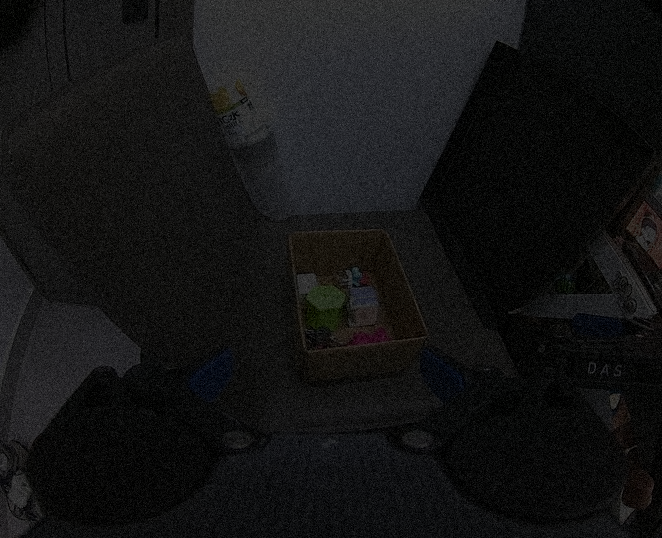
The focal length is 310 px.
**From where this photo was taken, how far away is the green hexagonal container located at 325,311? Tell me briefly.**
Estimated at 433 millimeters.

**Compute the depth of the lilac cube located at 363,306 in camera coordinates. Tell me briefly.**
Approximately 448 millimeters.

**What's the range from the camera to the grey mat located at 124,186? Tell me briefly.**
Roughly 185 millimeters from the viewpoint.

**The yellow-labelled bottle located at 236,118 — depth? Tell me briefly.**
The depth is 453 millimeters.

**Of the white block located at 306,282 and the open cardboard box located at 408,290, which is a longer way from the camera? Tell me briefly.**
It's the white block.

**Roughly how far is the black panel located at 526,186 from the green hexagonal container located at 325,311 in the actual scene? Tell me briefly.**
Roughly 402 millimeters.

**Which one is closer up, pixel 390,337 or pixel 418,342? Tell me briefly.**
Looks like pixel 418,342.

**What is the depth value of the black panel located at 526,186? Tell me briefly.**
Somewhere near 444 millimeters.

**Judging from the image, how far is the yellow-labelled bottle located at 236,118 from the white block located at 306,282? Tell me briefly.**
Estimated: 305 millimeters.

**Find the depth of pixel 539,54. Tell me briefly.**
Its depth is about 352 millimeters.

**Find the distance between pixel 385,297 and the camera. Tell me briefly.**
Close to 499 millimeters.

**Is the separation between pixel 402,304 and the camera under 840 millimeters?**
Yes

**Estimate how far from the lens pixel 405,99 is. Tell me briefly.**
It's 517 millimeters away.

